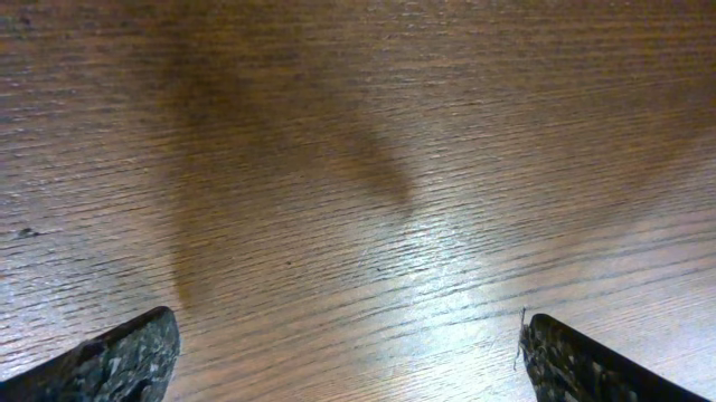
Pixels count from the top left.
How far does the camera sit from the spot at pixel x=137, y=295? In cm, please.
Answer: 9.7 cm
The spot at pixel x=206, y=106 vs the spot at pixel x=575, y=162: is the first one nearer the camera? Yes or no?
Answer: yes
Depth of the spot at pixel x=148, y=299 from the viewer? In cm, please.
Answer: 9.8 cm
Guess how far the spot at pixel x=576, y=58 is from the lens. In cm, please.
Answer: 10.5 cm
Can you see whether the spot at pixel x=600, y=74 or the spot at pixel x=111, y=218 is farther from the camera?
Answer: the spot at pixel x=600, y=74
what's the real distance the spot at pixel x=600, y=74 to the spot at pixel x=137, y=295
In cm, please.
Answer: 14.9 cm
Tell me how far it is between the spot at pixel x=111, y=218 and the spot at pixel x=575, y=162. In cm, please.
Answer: 13.9 cm
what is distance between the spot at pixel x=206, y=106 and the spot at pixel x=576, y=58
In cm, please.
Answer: 10.3 cm
